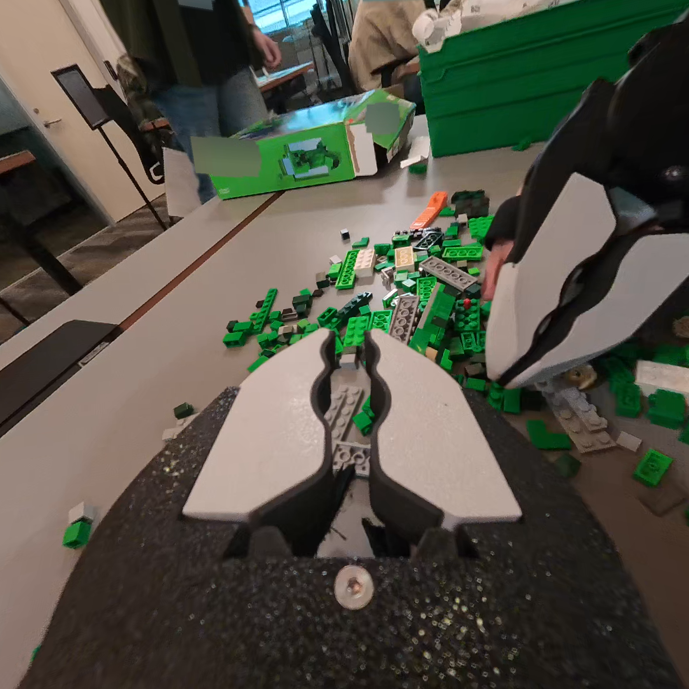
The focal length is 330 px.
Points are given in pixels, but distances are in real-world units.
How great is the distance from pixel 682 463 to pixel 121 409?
0.34 m

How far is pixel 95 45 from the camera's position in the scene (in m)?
3.28

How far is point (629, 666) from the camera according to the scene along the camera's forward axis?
0.04 metres

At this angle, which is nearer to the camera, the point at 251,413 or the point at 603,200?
the point at 251,413

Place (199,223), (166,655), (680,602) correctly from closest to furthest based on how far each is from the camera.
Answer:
(166,655) → (680,602) → (199,223)

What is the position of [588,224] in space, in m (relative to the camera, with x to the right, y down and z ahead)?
(0.100, -0.049, 0.136)

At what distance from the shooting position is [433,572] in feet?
0.16

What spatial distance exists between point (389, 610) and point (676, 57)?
0.20 metres

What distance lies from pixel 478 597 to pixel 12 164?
1.74 meters

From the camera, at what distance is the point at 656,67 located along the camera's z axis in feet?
0.40

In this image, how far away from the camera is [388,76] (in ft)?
5.60

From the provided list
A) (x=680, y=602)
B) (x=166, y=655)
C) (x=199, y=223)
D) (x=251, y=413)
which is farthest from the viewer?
(x=199, y=223)

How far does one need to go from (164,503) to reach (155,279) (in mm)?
434

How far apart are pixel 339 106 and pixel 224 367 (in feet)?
1.67

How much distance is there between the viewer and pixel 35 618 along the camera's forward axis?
15.9 cm

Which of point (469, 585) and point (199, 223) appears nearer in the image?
point (469, 585)

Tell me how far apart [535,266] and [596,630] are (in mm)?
129

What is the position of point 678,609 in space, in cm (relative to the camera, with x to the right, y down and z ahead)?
(11.4, 9.1, 10.7)

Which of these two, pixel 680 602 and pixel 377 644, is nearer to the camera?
pixel 377 644

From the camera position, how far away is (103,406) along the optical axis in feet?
0.88

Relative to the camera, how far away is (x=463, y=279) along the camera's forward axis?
0.855ft

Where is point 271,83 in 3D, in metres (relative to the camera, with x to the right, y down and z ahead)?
(-0.476, -1.700, 2.254)

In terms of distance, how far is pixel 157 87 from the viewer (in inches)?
45.10
